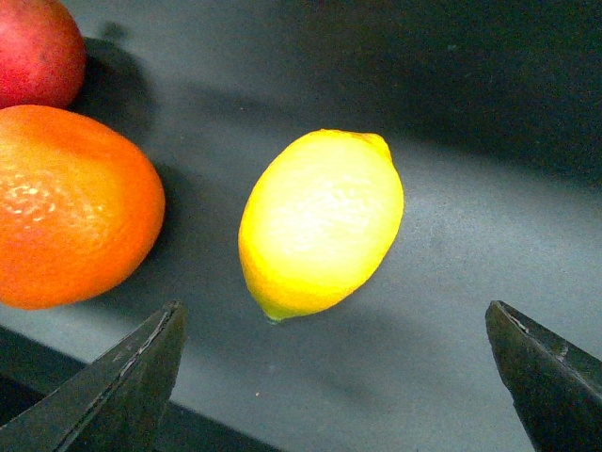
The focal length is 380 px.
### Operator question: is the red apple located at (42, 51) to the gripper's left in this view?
yes

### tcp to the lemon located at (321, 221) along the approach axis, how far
Around 0.042m to go.

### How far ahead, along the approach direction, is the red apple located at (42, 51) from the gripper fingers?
0.132m.

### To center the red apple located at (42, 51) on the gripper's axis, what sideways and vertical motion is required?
Shift 0.139m left and 0.054m up.

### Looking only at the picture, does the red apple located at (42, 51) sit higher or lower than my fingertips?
The red apple located at (42, 51) is higher in the picture.

